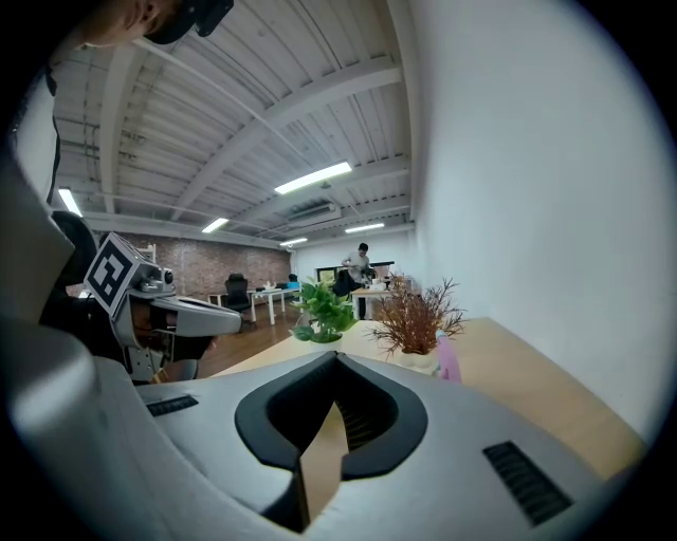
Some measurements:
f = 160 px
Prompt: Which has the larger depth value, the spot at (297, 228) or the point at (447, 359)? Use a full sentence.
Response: Measured from the camera, the farther of the spot at (297, 228) and the point at (447, 359) is the spot at (297, 228).

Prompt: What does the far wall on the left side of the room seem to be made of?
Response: Brick

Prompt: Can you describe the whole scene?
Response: A gray gripper with black jaws is held over a light wooden table that has a leafy green plant and a reddish-brown plant on it. Behind it is a large room with desks, office chairs and a person standing in the background. On the left, part of another person's face and a second device with a black and white square marker can be seen.

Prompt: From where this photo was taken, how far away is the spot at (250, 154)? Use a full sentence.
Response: The camera's distance to the spot at (250, 154) comes out to 7.1 feet.

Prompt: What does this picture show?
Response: It shows a wide, fisheye view from a gripper facing two potted plants on a table in an office-like room.

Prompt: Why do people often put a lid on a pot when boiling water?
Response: A lid traps heat, so the water boils faster.

